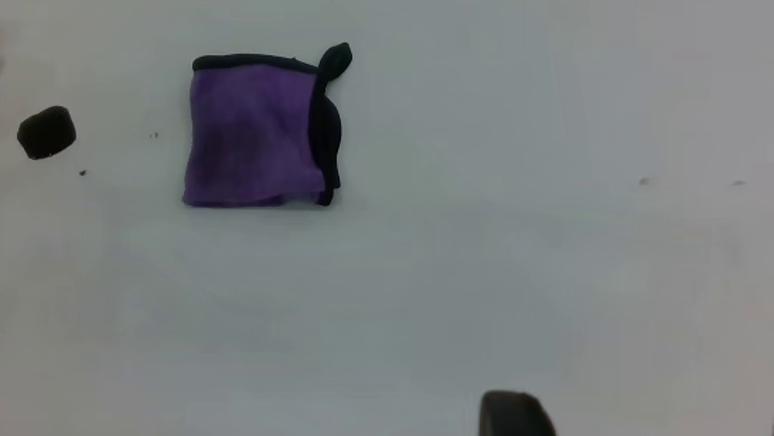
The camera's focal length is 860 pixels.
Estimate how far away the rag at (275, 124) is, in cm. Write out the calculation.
Actual span ~ 10.4 cm
Opposite edges: (192, 119), (342, 129)
Span in the image = sqrt((342 - 192)**2 + (129 - 119)**2) = 150 px
Depth = focal length * actual span / span in the image = 860 * 10.4 / 150 = 59.6 cm
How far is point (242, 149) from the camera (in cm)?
58.1
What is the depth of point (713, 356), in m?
0.506
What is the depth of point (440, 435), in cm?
48.4
